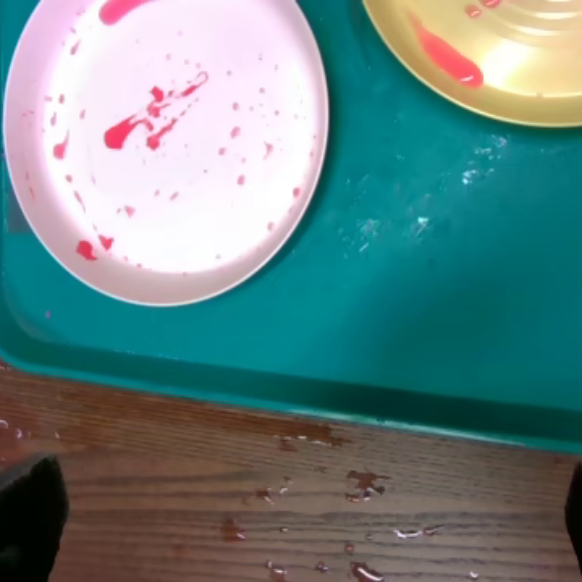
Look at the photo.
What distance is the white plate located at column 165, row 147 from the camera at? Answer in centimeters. 28.6 cm
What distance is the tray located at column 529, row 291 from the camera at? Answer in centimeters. 24.8 cm
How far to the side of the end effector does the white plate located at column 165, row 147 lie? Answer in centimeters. left: 8.2 cm
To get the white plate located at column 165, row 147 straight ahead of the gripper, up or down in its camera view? up
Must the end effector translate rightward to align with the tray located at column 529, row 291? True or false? true
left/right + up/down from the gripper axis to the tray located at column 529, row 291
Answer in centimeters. right: 10.1 cm / down: 3.3 cm
